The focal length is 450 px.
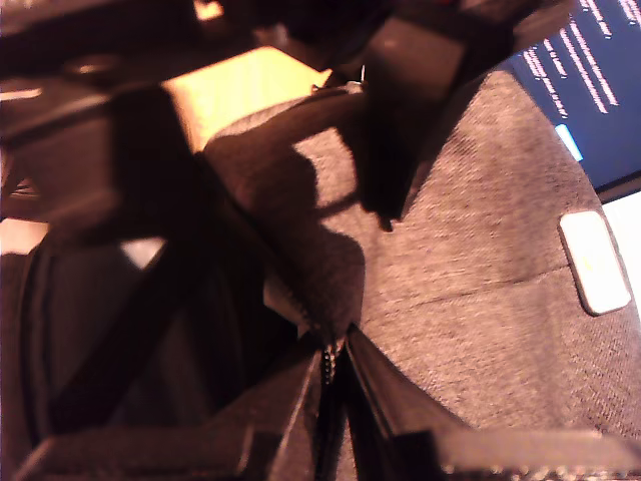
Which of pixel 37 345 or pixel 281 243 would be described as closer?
pixel 281 243

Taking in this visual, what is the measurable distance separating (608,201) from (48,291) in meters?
0.565

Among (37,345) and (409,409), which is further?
(37,345)

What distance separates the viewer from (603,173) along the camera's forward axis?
0.537m

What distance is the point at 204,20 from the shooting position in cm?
8.9

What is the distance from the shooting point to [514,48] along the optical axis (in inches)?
4.58

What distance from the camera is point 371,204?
0.577 feet

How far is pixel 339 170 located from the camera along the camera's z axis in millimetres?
170

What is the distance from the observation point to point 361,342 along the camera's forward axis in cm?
11.5

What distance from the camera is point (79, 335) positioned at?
220 millimetres

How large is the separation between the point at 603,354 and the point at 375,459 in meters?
0.181

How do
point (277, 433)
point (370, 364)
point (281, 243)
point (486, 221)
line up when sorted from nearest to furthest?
point (277, 433) → point (370, 364) → point (281, 243) → point (486, 221)

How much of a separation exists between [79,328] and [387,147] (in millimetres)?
171

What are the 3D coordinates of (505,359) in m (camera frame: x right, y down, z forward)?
(0.075, 0.049, 0.192)

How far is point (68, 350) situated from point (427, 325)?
0.169 meters

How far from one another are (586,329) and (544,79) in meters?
0.425

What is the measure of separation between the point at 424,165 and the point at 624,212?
0.473 m

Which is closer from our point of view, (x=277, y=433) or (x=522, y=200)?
(x=277, y=433)

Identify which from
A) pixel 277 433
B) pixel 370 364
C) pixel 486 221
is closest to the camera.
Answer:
pixel 277 433

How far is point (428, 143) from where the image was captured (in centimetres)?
15.0

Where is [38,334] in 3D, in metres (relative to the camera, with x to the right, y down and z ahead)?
(-0.138, 0.043, 0.217)

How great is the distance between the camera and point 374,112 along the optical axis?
15.8cm

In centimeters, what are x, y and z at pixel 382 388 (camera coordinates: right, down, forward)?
(1.1, 2.9, 9.2)
